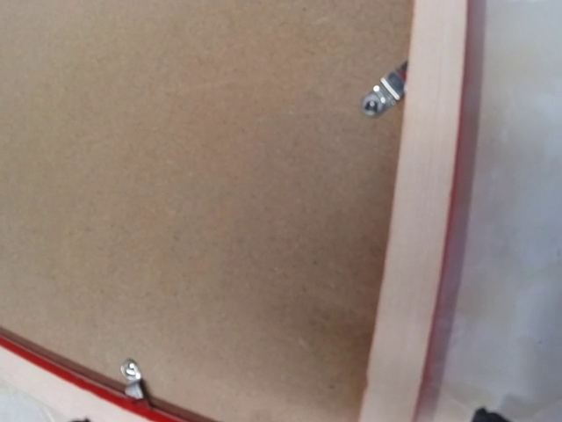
Of the spot at 259,109 and the spot at 416,41, the more remote from the camera is the spot at 259,109.
The depth of the spot at 51,403 minus the depth of the spot at 527,83 comes out to six centimetres.
The range from the camera to the spot at 521,309 is twelve centimetres.
The range from the camera to the spot at 414,225 is thirteen centimetres.
